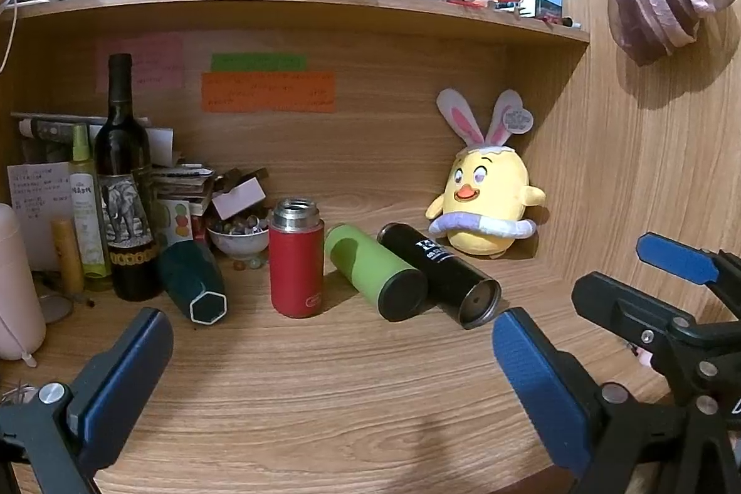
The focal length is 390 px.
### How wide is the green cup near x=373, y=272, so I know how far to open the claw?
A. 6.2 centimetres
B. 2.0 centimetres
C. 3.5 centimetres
A

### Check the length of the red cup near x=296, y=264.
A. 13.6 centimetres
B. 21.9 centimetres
A

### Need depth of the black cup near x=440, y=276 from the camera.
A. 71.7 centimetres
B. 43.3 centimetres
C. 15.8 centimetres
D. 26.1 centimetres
B

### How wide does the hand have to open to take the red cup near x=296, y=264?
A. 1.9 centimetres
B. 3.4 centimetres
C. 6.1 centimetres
C

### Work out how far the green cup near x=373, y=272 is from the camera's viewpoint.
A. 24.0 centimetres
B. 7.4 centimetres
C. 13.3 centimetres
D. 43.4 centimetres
D

